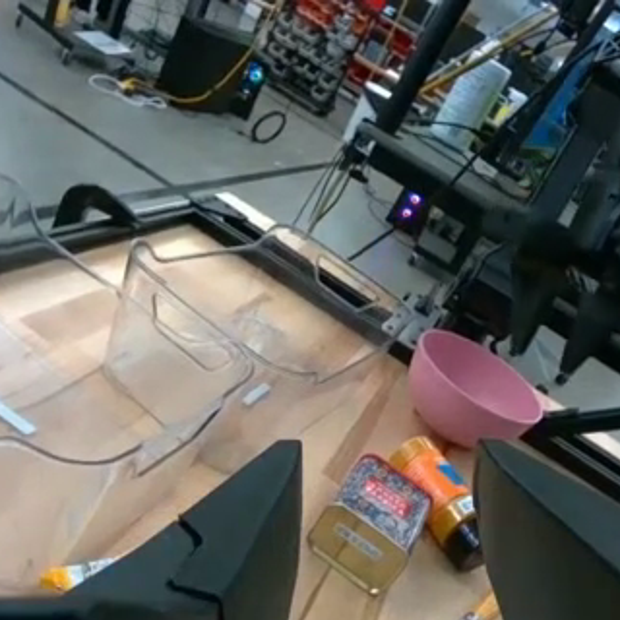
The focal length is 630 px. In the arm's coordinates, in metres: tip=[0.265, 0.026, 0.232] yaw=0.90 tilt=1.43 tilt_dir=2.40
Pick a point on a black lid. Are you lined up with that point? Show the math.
Black lid: pixel (462, 545)
Going straight down, the gripper lands: below the picture
Gap right in the picture ≈ 0.211 m
Gap up in the picture ≈ 0.271 m
Picture right, in the arm's axes = (cos(yaw), sin(yaw)) = (cos(0.90), sin(0.90)) = (0.622, 0.783)
Picture up, in the arm's axes = (-sin(yaw), cos(yaw)) = (-0.783, 0.622)
Move = gap right · picture right + gap up · picture up = 0.211 · (0.622, 0.783) + 0.271 · (-0.783, 0.622) = (-0.081, 0.334) m
Target = tip + move = (0.265, 0.026) + (-0.081, 0.334) = (0.184, 0.360) m
Distance to move = √((-0.081)² + 0.334²) = 0.344 m
Lined up (within 0.02 m)? 0.344 ≥ 0.02, so no
